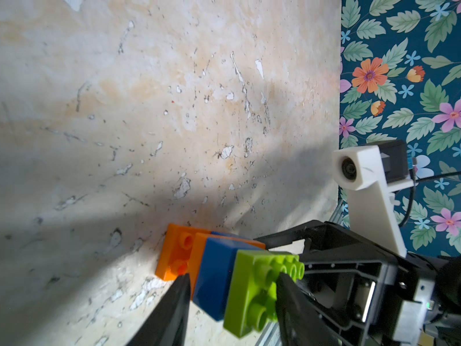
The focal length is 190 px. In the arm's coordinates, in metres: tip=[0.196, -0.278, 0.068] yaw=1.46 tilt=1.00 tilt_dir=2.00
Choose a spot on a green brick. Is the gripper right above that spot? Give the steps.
Green brick: at (257, 265)
Where the gripper would land: (180, 259)
Offset right in the image ≈ 0.000 m
Offset up in the image ≈ 0.012 m (measured parallel to the ground, though from here the point appears below the landing spot)
Image right, in the arm's axes = (cos(yaw), sin(yaw)) = (cos(1.46), sin(1.46)) = (0.111, 0.994)
Image up, in the arm's axes = (-sin(yaw), cos(yaw)) = (-0.994, 0.111)
Move = offset right × image right + offset up × image up = 0.000 × (0.111, 0.994) + 0.012 × (-0.994, 0.111) = (-0.012, 0.001) m
New position = tip + move = (0.196, -0.278) + (-0.012, 0.001) = (0.184, -0.277) m
Distance to move = √((-0.012)² + 0.001²) = 0.012 m
Lined up (within 0.02 m)? 0.012 < 0.02, so yes
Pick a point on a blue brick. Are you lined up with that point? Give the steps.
Blue brick: at (221, 249)
Where the gripper would land: (180, 259)
Offset right in the image ≈ -0.006 m (measured parallel to the ground, though from here the point appears right of the landing spot)
Offset up in the image ≈ 0.017 m
Image right, in the arm's axes = (cos(yaw), sin(yaw)) = (cos(1.46), sin(1.46)) = (0.111, 0.994)
Image up, in the arm's axes = (-sin(yaw), cos(yaw)) = (-0.994, 0.111)
Move = offset right × image right + offset up × image up = -0.006 × (0.111, 0.994) + 0.017 × (-0.994, 0.111) = (-0.018, -0.004) m
New position = tip + move = (0.196, -0.278) + (-0.018, -0.004) = (0.178, -0.282) m
Distance to move = √((-0.018)² + (-0.004)²) = 0.018 m
Lined up (within 0.02 m)? 0.018 < 0.02, so yes
